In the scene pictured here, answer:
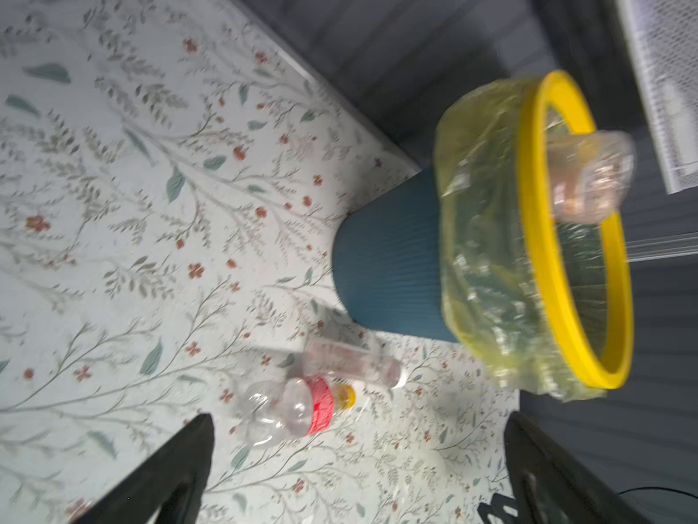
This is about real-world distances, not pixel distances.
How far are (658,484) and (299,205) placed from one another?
2.784 ft

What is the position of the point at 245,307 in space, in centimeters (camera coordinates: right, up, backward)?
(-12.5, -5.2, -36.3)

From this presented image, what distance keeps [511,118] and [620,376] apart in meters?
0.24

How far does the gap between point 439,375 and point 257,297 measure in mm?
390

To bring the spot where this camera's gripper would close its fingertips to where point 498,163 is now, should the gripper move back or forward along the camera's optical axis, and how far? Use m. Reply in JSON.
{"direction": "forward", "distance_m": 0.120}

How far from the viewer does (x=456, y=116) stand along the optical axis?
25.7 cm

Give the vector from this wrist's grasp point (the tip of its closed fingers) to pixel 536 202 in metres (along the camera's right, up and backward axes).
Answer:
(0.123, 0.088, -0.097)

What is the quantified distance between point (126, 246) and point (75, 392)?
127 mm

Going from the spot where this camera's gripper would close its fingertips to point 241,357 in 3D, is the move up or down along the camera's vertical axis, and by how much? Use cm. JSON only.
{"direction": "down", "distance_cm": 5.5}

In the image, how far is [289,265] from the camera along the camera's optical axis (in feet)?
1.33

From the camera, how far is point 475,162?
226mm

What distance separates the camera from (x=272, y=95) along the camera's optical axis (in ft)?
1.39

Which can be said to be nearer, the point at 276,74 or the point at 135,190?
the point at 135,190

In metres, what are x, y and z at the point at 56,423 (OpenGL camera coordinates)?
(-0.246, -0.127, -0.255)

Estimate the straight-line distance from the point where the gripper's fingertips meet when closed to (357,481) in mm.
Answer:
414

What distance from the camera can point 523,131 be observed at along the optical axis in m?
0.21

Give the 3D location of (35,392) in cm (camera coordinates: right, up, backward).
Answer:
(-25.8, -10.0, -25.0)

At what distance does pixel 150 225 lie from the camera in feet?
1.03

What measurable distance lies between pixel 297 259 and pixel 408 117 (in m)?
0.34

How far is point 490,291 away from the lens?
0.23 meters

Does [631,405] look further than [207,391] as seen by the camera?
Yes

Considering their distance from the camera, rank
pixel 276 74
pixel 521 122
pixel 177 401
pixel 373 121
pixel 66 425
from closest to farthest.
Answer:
pixel 521 122 → pixel 66 425 → pixel 177 401 → pixel 276 74 → pixel 373 121

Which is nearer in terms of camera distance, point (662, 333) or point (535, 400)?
point (662, 333)

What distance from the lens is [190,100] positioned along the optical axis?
356 mm

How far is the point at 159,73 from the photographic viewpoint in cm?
33.9

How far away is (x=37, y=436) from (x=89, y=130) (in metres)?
0.26

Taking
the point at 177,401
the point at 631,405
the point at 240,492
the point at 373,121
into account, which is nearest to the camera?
the point at 177,401
